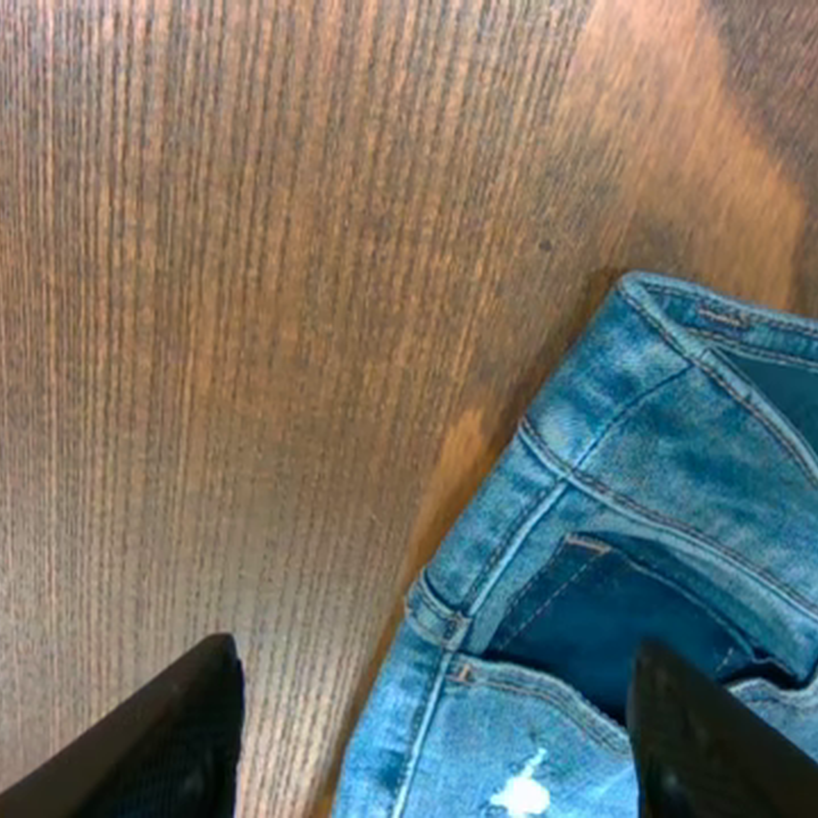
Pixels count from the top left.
lateral move to align with the jeans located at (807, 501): 82 mm right.
end effector to the jeans axial: 68 mm.
